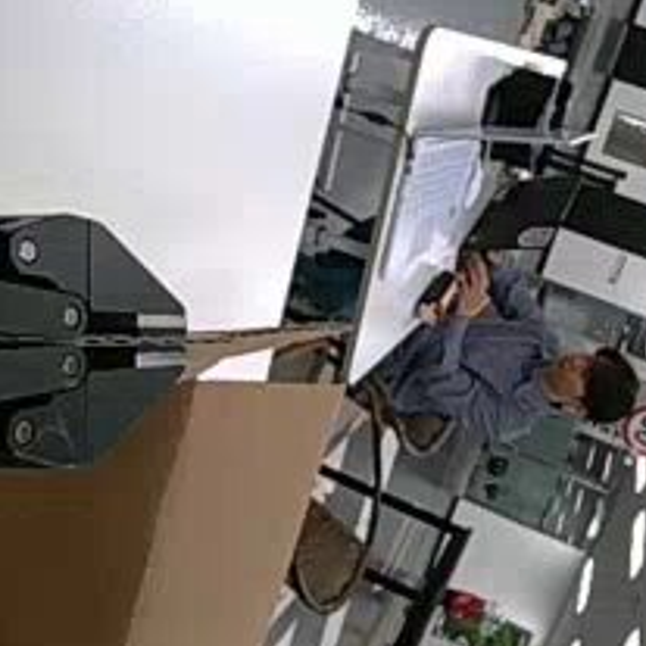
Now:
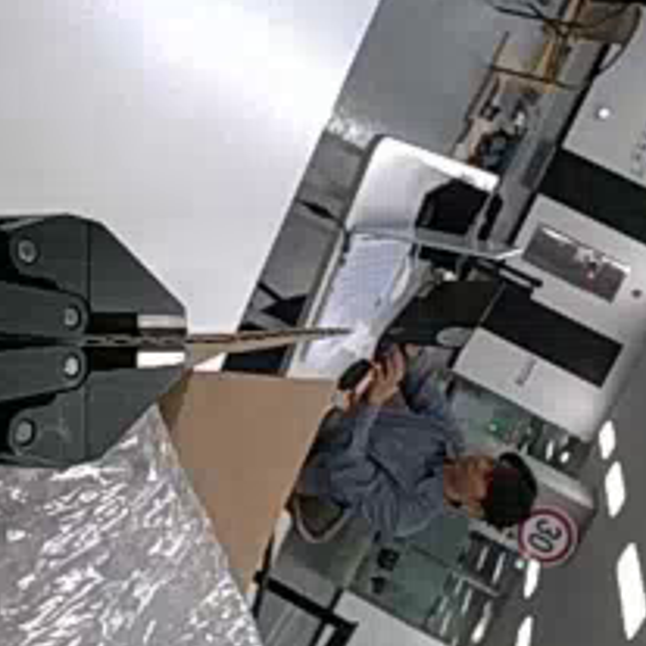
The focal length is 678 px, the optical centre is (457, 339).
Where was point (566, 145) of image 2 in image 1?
[639, 20]
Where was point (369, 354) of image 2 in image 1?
[451, 265]
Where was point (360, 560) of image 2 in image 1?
[471, 469]
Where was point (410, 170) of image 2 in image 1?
[469, 63]
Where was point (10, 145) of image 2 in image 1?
[3, 56]
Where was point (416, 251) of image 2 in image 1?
[487, 150]
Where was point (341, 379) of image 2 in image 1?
[425, 293]
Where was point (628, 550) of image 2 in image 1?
out of view
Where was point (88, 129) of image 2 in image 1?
[88, 31]
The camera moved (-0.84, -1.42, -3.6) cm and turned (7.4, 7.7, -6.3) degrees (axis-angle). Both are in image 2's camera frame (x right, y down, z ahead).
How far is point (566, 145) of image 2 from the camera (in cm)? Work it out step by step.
In image 1: (639, 20)
Lens distortion: small
Without the rotation = (639, 20) rotated by (-7.4, -7.7, 6.3) degrees = (564, 144)
Shift in x = 564 - 566 = -2 px, too small to triangulate
Depth ~ 782.1 cm
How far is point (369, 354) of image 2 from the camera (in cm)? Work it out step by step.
In image 1: (451, 265)
Lens distortion: small
Without the rotation = (451, 265) rotated by (-7.4, -7.7, 6.3) degrees = (363, 347)
Shift in y = 347 - 354 = -7 px, too small to triangulate
Depth ~ 158.5 cm
